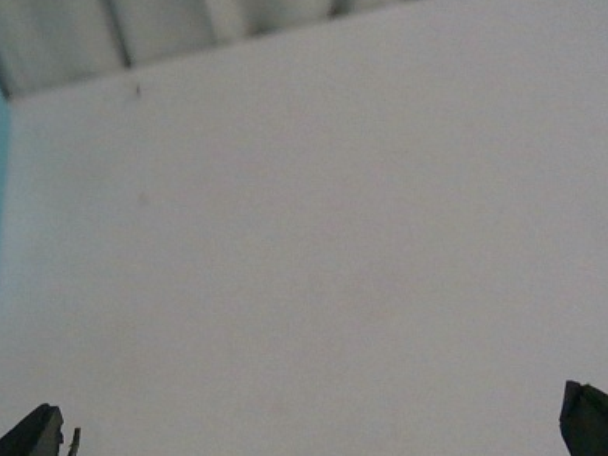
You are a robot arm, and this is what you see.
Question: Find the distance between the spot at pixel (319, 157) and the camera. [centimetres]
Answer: about 48.9 cm

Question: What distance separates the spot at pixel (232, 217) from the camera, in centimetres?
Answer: about 45.4 cm

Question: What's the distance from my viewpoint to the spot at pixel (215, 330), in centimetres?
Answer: about 39.0 cm

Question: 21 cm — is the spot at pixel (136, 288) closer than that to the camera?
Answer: no

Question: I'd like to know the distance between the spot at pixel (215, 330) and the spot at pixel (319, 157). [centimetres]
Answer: about 16.9 cm

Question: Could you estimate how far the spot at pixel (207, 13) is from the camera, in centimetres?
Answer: about 56.1 cm

